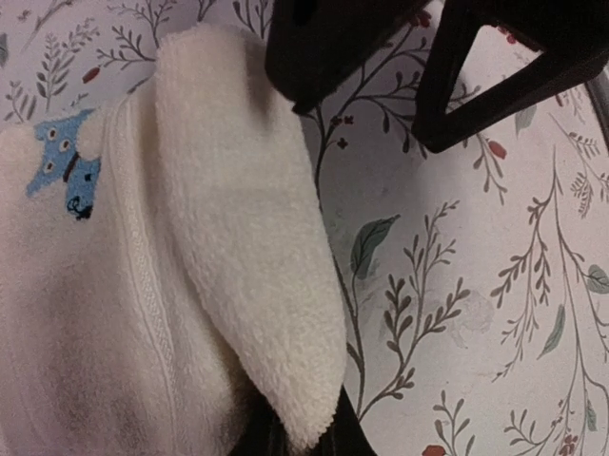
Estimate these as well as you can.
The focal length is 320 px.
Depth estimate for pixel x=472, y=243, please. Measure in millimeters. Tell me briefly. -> In camera coordinates, pixel x=472, y=243 has a depth of 117 mm.
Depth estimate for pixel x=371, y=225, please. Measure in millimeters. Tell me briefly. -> In camera coordinates, pixel x=371, y=225 has a depth of 114 mm.
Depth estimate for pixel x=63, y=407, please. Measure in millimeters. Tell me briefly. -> In camera coordinates, pixel x=63, y=407 has a depth of 76 mm.
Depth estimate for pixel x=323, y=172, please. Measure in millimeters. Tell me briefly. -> In camera coordinates, pixel x=323, y=172 has a depth of 115 mm.
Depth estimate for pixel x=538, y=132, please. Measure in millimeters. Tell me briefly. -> In camera coordinates, pixel x=538, y=132 has a depth of 129 mm.
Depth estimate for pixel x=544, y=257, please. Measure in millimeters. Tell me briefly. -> In camera coordinates, pixel x=544, y=257 has a depth of 119 mm.
